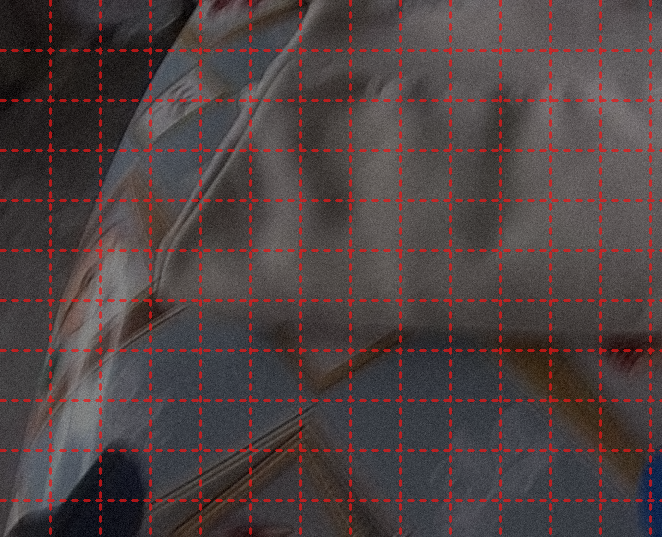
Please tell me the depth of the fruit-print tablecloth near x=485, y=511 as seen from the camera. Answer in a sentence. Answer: In this image, the depth of the fruit-print tablecloth near x=485, y=511 is roughly 21.2 centimeters.
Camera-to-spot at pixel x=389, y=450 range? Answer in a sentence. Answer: Along the camera's viewing axis, the spot at pixel x=389, y=450 is 23.3 centimeters out.
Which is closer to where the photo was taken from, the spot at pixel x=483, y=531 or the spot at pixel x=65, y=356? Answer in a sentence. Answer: Between the spot at pixel x=483, y=531 and the spot at pixel x=65, y=356, the one more in the foreground is the spot at pixel x=483, y=531.
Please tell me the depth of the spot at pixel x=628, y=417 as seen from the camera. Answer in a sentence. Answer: From where the picture was taken, the spot at pixel x=628, y=417 is about 22.9 centimeters away.
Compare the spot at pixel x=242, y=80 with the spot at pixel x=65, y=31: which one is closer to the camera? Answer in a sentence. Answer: Comparing the spot at pixel x=242, y=80 with the spot at pixel x=65, y=31, the nearer to the camera is the spot at pixel x=242, y=80.
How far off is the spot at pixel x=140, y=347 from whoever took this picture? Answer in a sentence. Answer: The picture puts the spot at pixel x=140, y=347 at a depth of 27.3 centimeters.
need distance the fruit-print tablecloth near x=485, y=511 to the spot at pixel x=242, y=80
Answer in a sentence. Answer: The straight-line distance between the fruit-print tablecloth near x=485, y=511 and the spot at pixel x=242, y=80 is 31.8 centimeters.
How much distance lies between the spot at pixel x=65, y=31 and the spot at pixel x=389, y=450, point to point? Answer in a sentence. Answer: The actual distance between the spot at pixel x=65, y=31 and the spot at pixel x=389, y=450 is close to 165.5 centimeters.
